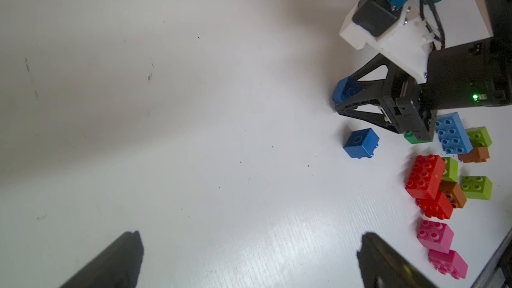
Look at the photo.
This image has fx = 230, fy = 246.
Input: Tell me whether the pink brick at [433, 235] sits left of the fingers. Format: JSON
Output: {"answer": false}
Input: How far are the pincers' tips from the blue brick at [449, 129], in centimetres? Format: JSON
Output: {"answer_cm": 44.4}
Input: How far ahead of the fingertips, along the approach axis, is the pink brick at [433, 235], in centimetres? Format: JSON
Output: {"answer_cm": 14.9}
